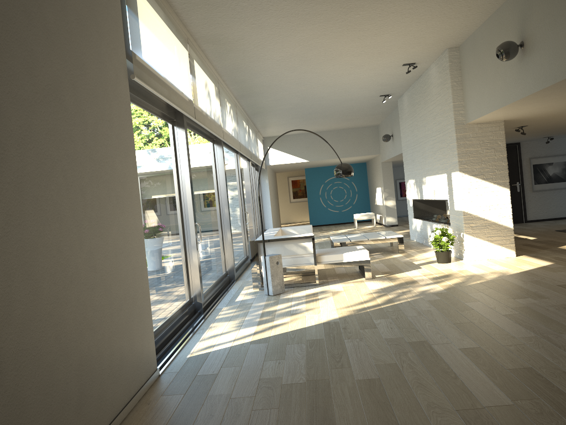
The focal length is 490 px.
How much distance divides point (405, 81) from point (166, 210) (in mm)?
5773

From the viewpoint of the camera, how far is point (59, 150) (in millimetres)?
2316

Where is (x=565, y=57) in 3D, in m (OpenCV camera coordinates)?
(2.47, -1.29, 4.28)

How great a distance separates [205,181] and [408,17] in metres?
3.14

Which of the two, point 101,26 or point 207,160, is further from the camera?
point 207,160

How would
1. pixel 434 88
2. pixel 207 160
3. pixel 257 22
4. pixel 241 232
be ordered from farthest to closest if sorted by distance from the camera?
pixel 241 232 > pixel 434 88 > pixel 207 160 > pixel 257 22

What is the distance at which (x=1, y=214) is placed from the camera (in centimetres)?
183

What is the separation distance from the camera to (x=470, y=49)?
6.53 m

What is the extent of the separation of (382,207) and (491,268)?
912cm

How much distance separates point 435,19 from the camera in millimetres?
5715

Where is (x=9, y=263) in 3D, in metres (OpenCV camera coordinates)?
(-1.03, 0.21, 1.85)

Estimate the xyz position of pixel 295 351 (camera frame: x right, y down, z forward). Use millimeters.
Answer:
(97, 1083, 3654)

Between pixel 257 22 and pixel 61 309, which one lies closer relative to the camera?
pixel 61 309

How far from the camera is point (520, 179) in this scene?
1184 cm

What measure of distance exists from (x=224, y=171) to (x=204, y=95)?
1.46m

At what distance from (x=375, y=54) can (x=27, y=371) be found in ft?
20.3

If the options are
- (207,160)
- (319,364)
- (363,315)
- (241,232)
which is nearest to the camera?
(319,364)

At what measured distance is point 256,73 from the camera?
7.33 meters

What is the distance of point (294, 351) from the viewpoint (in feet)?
12.0

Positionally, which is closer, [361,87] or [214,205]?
[214,205]

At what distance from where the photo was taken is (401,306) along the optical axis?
15.5 feet

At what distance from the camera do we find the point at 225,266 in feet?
23.7

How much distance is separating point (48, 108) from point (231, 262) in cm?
513
